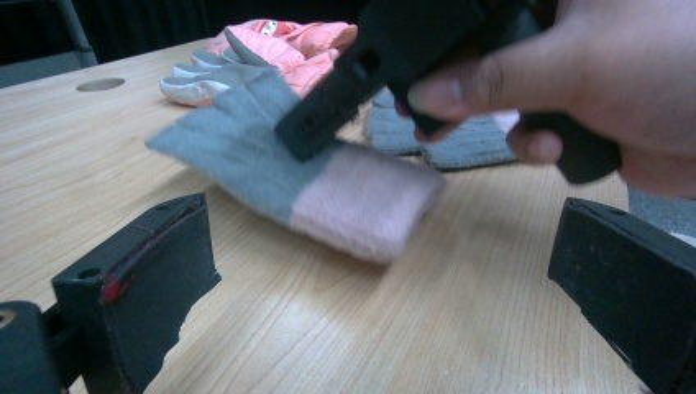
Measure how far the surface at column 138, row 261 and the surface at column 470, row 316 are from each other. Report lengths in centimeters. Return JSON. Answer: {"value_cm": 13.2}
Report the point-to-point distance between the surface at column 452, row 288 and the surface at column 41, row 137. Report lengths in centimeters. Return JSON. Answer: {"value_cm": 34.9}
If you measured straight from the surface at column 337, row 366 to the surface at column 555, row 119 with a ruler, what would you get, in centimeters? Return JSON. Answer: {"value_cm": 12.9}
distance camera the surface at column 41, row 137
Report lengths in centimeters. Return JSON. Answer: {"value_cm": 30.0}
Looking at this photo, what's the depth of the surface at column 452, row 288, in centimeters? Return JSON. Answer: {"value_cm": 16.6}
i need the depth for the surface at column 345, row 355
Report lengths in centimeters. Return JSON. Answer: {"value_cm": 13.9}
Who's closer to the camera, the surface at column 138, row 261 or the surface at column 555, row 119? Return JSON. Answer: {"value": "surface at column 138, row 261"}
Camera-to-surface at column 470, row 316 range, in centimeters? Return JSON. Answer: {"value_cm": 15.3}
